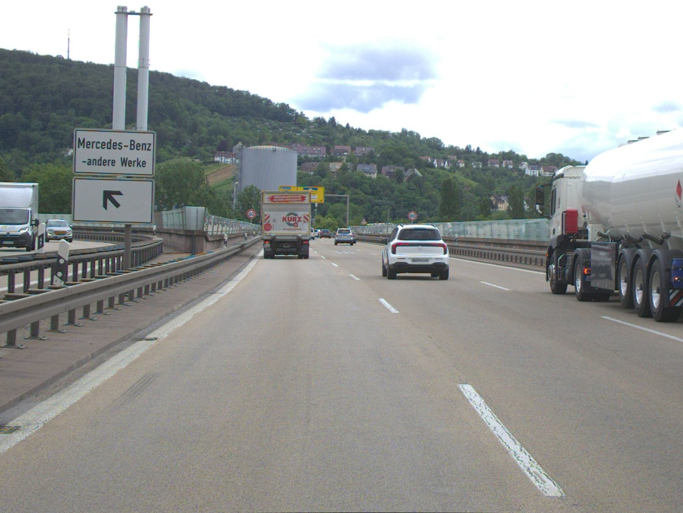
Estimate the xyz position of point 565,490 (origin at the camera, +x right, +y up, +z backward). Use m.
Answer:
(1.34, -1.38, -8.73)

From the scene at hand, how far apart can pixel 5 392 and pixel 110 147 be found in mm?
16398

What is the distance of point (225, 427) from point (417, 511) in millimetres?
3476

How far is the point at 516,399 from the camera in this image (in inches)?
523

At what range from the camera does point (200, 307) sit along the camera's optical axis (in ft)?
90.3

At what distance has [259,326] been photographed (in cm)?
2252

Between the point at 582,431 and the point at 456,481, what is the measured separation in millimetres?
2491

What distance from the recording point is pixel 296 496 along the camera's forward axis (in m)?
8.42

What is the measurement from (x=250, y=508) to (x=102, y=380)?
6.76 m

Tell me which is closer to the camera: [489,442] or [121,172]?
[489,442]

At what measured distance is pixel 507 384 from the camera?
14.5 metres

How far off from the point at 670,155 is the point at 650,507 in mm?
17580

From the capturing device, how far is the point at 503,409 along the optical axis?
41.2 ft

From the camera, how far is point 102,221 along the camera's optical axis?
1139 inches

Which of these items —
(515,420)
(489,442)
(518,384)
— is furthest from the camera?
(518,384)

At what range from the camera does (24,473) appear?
9.21m

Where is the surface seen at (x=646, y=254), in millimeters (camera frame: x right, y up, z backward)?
(5414, 39, -25902)

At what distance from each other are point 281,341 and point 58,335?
293cm

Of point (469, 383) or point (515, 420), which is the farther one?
point (469, 383)

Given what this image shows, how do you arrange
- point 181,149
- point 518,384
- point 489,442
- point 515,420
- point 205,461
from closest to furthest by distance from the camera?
1. point 205,461
2. point 489,442
3. point 515,420
4. point 518,384
5. point 181,149

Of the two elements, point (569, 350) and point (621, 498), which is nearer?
point (621, 498)

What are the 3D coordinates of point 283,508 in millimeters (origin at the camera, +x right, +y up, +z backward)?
(-320, -1377, -8052)

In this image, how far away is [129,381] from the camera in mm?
14489
